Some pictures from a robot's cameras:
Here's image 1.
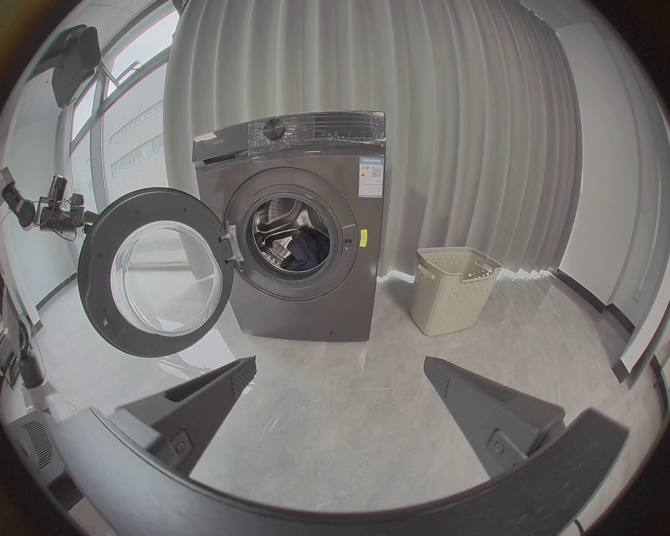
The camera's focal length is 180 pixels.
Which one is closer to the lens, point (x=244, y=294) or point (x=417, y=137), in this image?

point (x=244, y=294)

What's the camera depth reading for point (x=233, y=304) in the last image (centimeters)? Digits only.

69.7

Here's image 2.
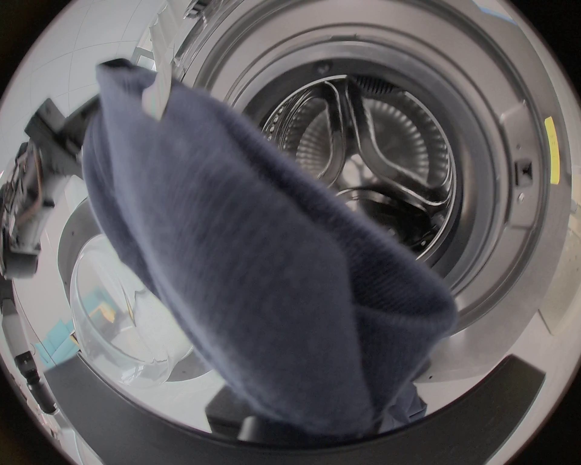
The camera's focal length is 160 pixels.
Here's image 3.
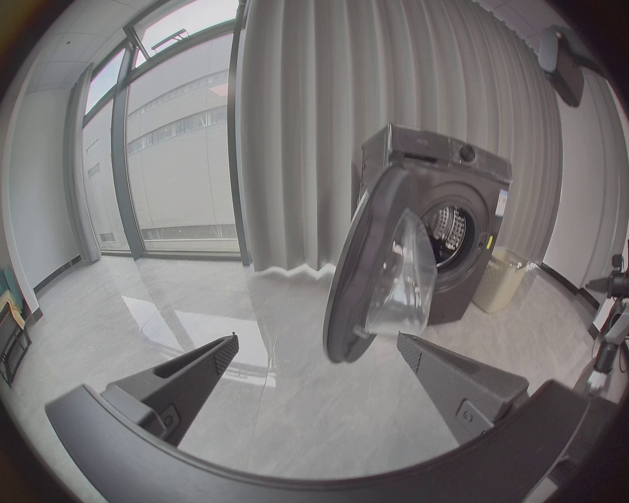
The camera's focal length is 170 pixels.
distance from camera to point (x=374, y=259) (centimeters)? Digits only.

20.8

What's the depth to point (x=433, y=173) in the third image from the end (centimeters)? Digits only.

92.0

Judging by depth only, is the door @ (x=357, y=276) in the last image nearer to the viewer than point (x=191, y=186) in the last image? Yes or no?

yes

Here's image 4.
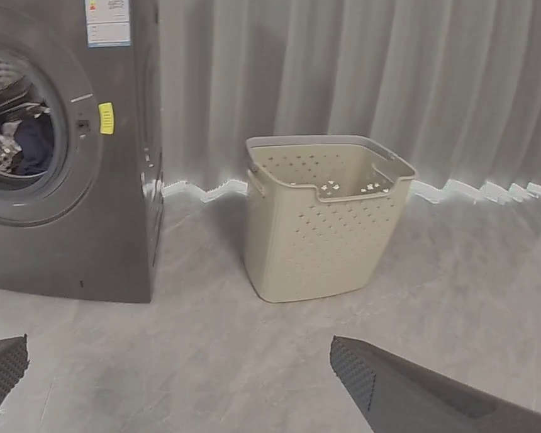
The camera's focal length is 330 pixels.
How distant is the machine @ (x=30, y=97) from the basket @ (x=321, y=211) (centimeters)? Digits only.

76.8

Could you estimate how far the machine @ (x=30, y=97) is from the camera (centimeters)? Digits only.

64.6

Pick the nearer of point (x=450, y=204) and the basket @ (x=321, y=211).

basket @ (x=321, y=211)

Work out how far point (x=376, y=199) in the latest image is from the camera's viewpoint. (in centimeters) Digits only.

74.1

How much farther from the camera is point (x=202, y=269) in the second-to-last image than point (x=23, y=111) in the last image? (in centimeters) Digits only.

60.7

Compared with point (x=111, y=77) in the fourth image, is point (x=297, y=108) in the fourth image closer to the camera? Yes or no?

no

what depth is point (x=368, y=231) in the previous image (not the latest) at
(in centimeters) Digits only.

21.1

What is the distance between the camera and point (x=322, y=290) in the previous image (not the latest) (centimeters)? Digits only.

106.2

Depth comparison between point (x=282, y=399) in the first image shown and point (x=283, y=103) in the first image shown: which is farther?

point (x=283, y=103) in the first image shown

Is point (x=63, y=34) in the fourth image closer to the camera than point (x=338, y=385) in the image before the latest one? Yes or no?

yes

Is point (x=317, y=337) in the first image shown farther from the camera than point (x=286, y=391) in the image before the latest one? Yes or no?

yes

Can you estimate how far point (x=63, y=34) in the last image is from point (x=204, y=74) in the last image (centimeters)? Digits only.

64.6

